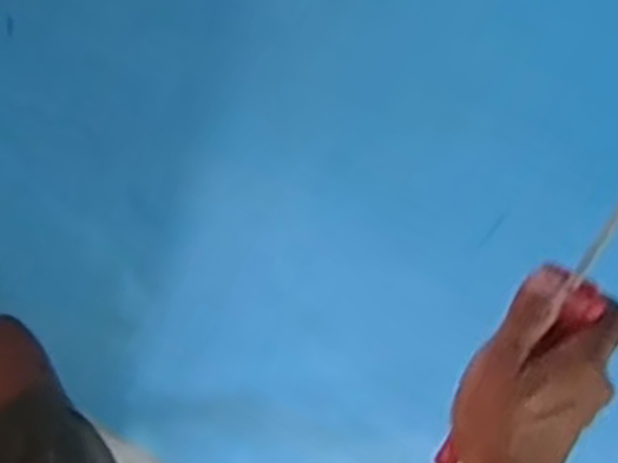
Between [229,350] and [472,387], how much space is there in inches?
45.86

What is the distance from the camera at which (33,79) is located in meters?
1.224

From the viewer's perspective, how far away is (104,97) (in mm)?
1257

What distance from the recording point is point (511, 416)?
0.518 meters

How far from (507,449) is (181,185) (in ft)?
3.072

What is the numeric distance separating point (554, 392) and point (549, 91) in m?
0.539

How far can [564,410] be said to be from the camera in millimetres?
525

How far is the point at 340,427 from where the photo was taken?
1.677 meters

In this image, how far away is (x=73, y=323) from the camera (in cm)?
170.8

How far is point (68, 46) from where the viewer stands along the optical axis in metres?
1.175

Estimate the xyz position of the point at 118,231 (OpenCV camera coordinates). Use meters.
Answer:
(-0.318, 0.002, 1.489)

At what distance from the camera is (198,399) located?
1.793m

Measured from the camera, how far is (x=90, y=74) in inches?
48.21

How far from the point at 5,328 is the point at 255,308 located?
0.940 m

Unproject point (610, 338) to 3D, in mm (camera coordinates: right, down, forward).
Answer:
(148, 54, 542)

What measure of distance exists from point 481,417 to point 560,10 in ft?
1.751

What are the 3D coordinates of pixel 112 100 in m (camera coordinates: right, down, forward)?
(-0.280, -0.187, 1.262)
